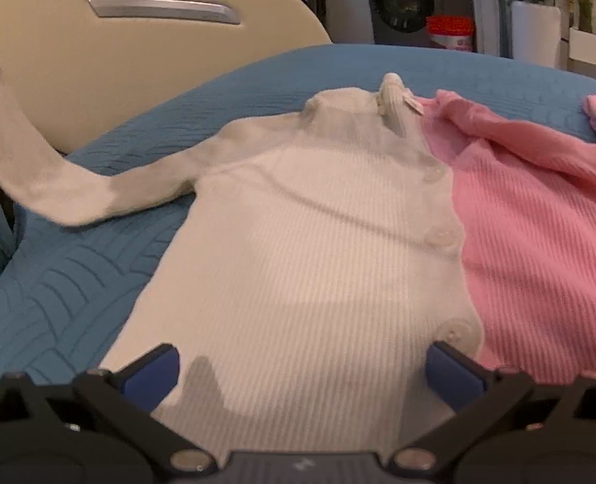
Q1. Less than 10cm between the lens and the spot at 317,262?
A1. No

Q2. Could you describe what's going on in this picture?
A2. A cream and pink ribbed garment with buttons is spread out on a blue quilted cover, with one cream sleeve stretched out to the left. Two dark gripper fingers with blue pads reach in from the bottom edge. A rounded beige panel stands at the upper left, and a red-lidded container and other household items are visible in the background.

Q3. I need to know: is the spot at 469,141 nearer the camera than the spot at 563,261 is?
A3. No

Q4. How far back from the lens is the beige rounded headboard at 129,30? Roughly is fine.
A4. It's 70cm away.

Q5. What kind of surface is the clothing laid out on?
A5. It is lying on a blue quilted cover that looks like bedding.

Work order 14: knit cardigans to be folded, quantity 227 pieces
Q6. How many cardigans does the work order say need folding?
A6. 227 pieces

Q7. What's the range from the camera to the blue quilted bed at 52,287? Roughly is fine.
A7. The blue quilted bed at 52,287 sits about 26cm away.

